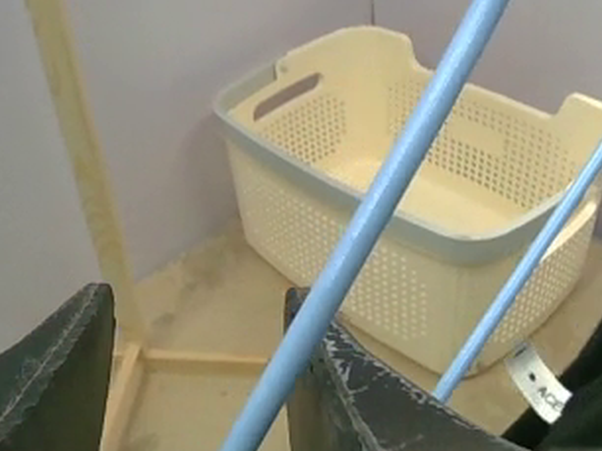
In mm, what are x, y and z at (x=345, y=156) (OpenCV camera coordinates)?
(57, -93, 1023)

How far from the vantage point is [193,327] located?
83.8cm

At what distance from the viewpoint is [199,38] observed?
32.72 inches

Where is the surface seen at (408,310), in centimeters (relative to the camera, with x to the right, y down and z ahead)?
(9.8, 7.7, 72.5)

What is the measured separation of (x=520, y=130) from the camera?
85.0 centimetres

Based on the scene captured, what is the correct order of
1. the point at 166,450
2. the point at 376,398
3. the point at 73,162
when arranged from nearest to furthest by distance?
1. the point at 376,398
2. the point at 73,162
3. the point at 166,450

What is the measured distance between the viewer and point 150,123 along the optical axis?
828 millimetres

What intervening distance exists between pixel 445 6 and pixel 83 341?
2.964ft

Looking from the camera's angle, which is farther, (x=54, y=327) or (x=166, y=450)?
(x=166, y=450)

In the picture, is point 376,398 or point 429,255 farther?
point 429,255

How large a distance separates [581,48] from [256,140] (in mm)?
377

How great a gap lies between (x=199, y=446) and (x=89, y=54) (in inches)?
15.43

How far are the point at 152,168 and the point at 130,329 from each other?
19.4 centimetres

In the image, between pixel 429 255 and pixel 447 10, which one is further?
pixel 447 10

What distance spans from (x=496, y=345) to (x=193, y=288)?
13.42 inches

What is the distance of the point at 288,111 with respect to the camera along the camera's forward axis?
3.043ft

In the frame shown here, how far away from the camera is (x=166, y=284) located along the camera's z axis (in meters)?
0.89

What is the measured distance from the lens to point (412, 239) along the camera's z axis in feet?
2.15

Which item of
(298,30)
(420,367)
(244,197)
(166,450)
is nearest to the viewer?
(166,450)

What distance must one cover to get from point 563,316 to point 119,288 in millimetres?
455

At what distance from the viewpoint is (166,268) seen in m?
0.91

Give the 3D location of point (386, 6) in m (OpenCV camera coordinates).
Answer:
(0.113, -0.292, 1.015)

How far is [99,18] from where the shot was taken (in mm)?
729
